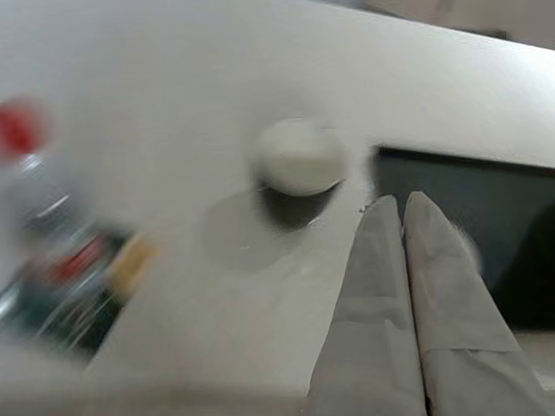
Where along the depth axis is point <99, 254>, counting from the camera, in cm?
~46.0 centimetres

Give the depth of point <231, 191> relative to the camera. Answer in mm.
~607 millimetres

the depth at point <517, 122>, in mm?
~759 millimetres

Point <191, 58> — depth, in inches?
~28.7 inches

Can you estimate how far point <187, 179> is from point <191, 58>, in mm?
~206 millimetres

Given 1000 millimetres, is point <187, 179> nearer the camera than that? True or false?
true

